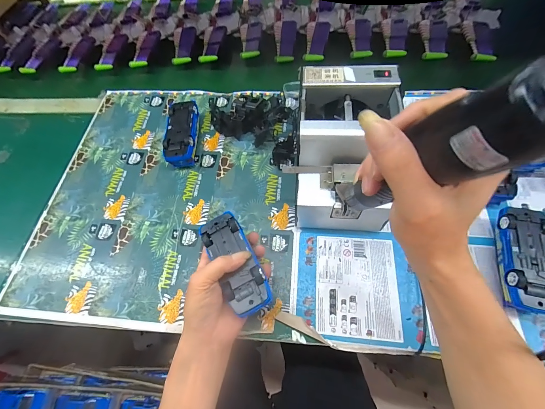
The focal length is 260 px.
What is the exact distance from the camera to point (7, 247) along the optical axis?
1.384 ft

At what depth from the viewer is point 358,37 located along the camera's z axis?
1.855ft

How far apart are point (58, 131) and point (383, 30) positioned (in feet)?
2.356

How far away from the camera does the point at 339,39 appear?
57.1 cm

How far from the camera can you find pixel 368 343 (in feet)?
1.070

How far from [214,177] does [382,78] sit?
0.294 meters

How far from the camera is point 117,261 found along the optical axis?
1.309ft

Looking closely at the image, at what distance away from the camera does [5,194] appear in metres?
0.477

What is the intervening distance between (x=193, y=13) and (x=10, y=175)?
1.774 feet

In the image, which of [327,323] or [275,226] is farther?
[275,226]

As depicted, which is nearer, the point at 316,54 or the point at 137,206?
the point at 137,206

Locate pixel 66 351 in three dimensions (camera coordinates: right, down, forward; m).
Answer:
(-0.950, 0.680, 1.199)

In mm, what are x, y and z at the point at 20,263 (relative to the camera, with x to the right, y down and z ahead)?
(-398, 93, 410)

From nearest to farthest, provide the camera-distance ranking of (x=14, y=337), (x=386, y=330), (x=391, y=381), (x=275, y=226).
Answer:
(x=386, y=330) < (x=275, y=226) < (x=391, y=381) < (x=14, y=337)

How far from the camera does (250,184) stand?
44.4cm

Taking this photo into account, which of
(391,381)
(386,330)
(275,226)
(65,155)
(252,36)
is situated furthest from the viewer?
(391,381)

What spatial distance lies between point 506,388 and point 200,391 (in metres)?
0.279

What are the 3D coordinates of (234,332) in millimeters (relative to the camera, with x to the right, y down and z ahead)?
(-45, 150, 304)

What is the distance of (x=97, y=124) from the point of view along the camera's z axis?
533mm

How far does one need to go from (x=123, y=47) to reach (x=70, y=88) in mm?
183

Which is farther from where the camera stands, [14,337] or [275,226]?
[14,337]

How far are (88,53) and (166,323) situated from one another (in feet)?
2.165

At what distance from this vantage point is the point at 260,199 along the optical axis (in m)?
0.430
